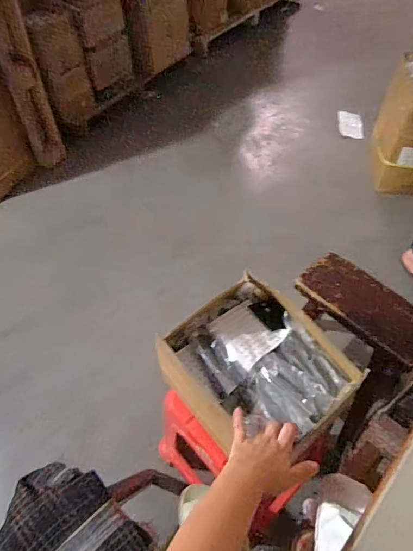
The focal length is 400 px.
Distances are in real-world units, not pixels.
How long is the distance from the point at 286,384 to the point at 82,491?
44.7cm

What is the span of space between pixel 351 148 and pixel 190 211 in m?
1.25

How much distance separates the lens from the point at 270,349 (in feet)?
2.60

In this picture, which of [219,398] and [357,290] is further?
[357,290]

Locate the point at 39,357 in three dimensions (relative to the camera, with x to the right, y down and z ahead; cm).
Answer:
(-71.1, 34.8, 170.8)

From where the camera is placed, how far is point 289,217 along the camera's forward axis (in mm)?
2135

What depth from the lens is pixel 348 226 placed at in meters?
2.08

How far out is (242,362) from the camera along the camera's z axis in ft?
2.46

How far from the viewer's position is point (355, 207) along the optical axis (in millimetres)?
2104

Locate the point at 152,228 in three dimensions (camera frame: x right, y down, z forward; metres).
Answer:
(-0.305, -0.267, 2.284)

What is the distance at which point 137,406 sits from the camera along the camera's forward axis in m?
1.66

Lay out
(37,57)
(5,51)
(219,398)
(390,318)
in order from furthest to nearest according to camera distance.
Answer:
(37,57) → (5,51) → (390,318) → (219,398)

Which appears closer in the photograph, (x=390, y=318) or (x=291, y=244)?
(x=390, y=318)

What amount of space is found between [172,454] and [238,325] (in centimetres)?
57.7

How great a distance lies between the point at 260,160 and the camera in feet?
8.45

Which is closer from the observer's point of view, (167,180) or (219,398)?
(219,398)

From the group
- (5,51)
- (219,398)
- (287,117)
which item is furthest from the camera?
(287,117)

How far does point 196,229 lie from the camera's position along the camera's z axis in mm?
2249

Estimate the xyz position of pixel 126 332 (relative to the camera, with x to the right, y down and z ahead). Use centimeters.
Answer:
(-39.1, 27.9, 197.0)

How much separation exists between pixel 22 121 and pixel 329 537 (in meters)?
2.46

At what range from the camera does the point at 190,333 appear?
30.50 inches

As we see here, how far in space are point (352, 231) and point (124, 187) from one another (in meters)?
1.31

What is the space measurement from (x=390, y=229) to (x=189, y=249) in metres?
1.04
